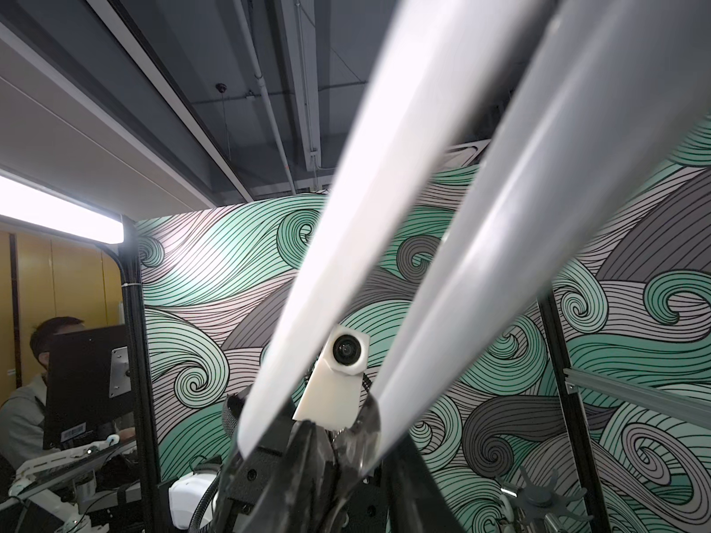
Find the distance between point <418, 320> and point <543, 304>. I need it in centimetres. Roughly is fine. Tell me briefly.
My estimate is 89 centimetres.
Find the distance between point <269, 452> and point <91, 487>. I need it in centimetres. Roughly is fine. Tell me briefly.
My estimate is 97 centimetres.
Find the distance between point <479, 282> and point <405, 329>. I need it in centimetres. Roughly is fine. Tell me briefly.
My estimate is 2 centimetres.
